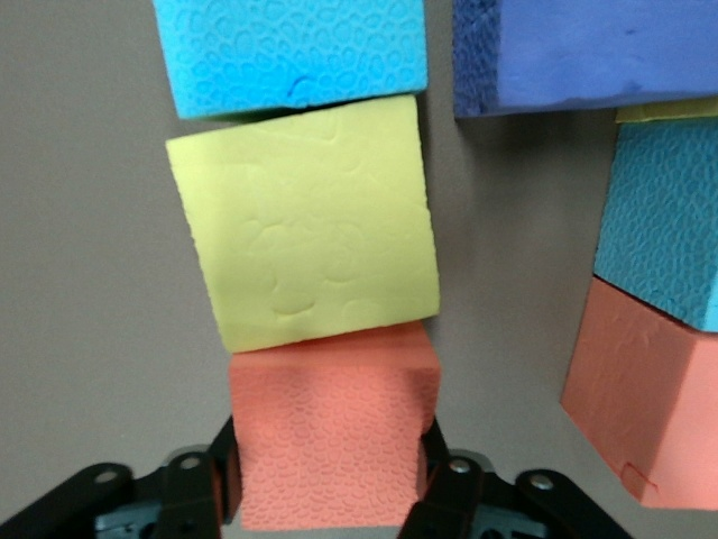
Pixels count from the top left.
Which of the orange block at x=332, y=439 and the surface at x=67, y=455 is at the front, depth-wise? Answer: orange block at x=332, y=439
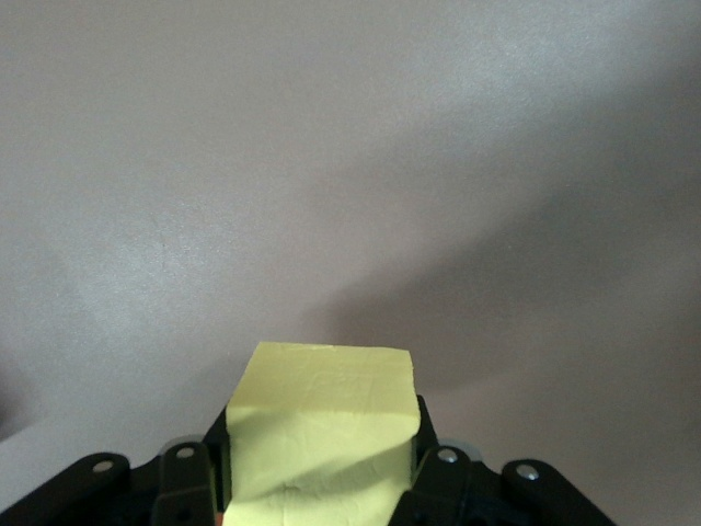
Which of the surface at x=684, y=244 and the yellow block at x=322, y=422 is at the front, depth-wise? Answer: yellow block at x=322, y=422
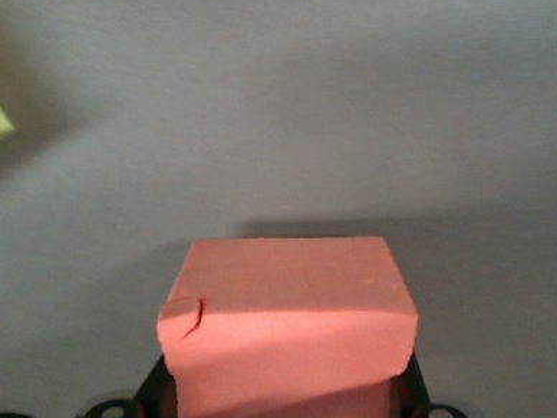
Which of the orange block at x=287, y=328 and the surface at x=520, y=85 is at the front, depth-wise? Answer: orange block at x=287, y=328
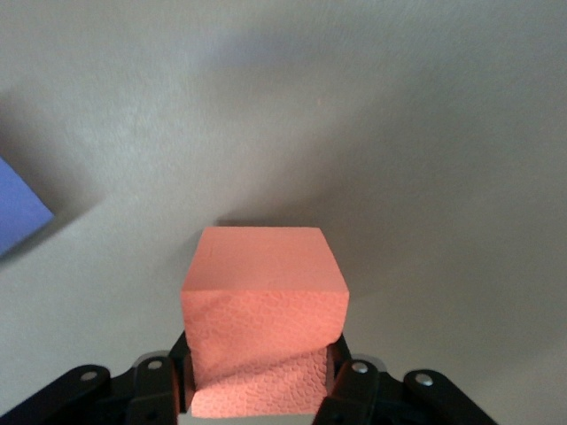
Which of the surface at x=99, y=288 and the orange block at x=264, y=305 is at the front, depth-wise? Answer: orange block at x=264, y=305
